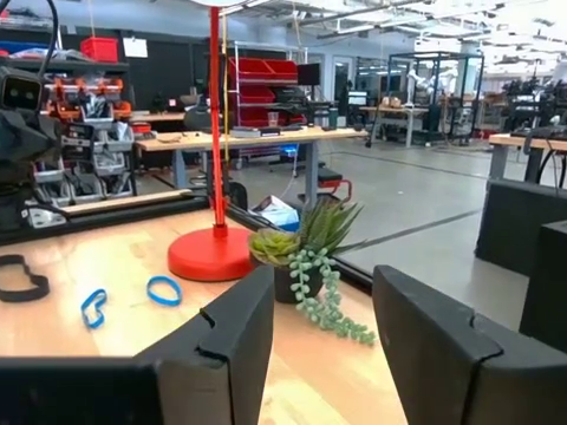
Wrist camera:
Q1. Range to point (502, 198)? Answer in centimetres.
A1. I'd estimate 242.1 cm.

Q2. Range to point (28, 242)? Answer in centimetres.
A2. I'd estimate 63.5 cm.

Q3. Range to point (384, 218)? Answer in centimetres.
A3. I'd estimate 324.7 cm.

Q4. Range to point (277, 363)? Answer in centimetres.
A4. I'd estimate 36.3 cm.

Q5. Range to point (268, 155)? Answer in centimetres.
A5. I'd estimate 496.0 cm.

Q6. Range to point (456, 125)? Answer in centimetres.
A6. I'd estimate 522.8 cm.

